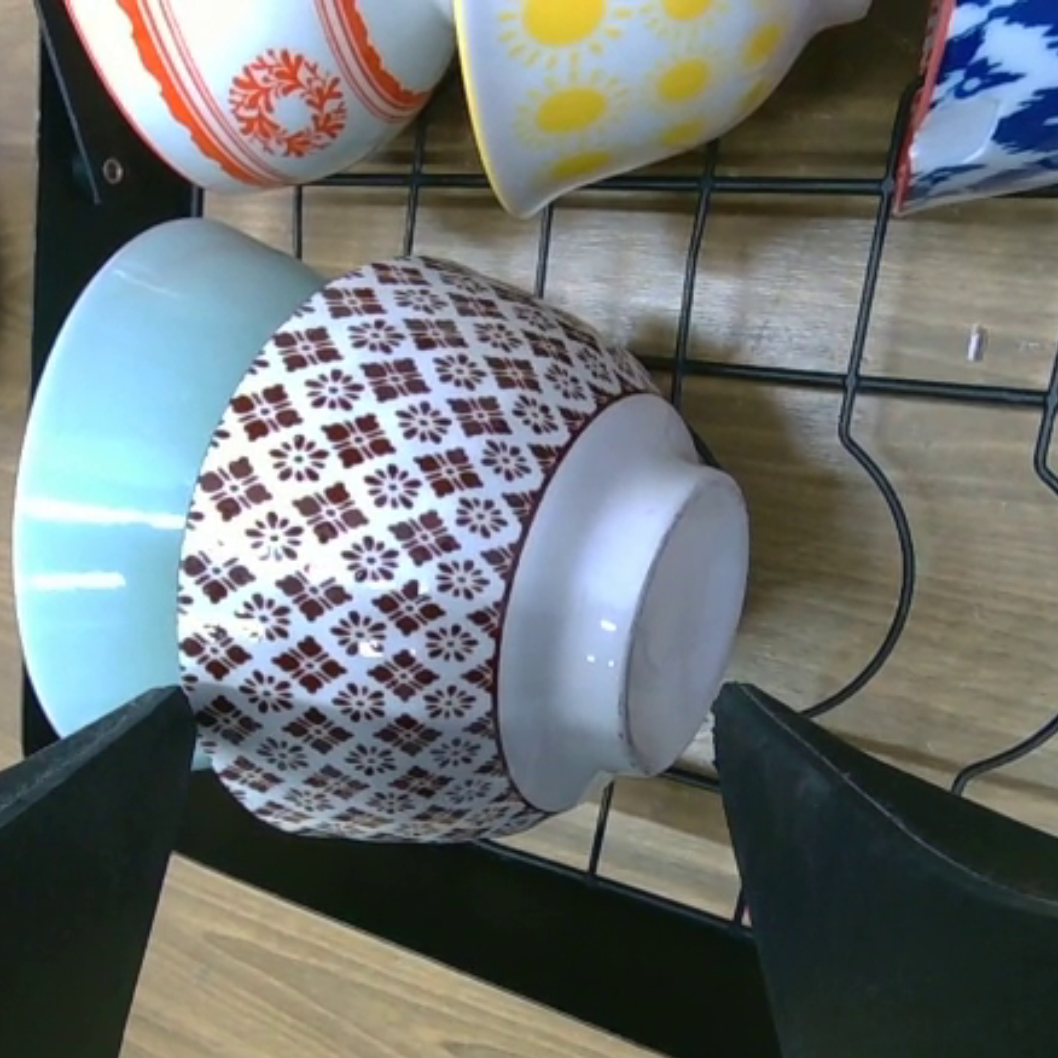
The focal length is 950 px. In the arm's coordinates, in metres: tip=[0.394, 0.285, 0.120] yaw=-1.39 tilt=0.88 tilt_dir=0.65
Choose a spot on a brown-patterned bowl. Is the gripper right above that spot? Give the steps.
Brown-patterned bowl: at (467, 554)
Spot straight below the gripper: (448, 710)
Gap right in the picture ≈ 0.011 m
Gap up in the picture ≈ 0.025 m
Picture right, in the arm's axes = (cos(yaw), sin(yaw)) = (cos(-1.39), sin(-1.39)) = (0.180, -0.984)
Picture up, in the arm's axes = (-sin(yaw), cos(yaw)) = (0.984, 0.180)
Move = gap right × picture right + gap up × picture up = 0.011 × (0.180, -0.984) + 0.025 × (0.984, 0.180) = (0.027, -0.006) m
Target = tip + move = (0.394, 0.285) + (0.027, -0.006) = (0.421, 0.279) m
Length of the move = √(0.027² + (-0.006)²) = 0.028 m
Lined up (within 0.02 m)? 0.028 ≥ 0.02, so no
